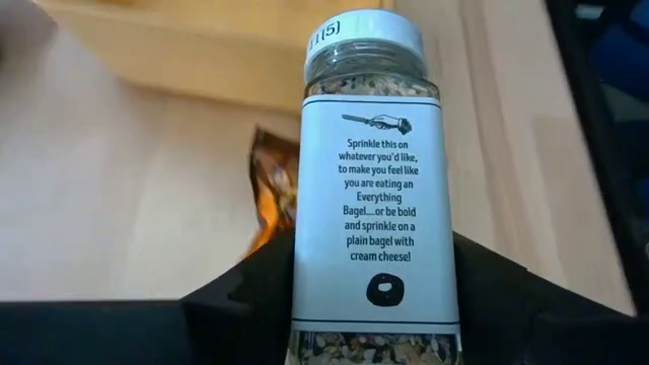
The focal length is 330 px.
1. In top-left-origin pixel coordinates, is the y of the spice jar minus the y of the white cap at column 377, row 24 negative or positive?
positive
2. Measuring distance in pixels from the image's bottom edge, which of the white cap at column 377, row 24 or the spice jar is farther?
the white cap
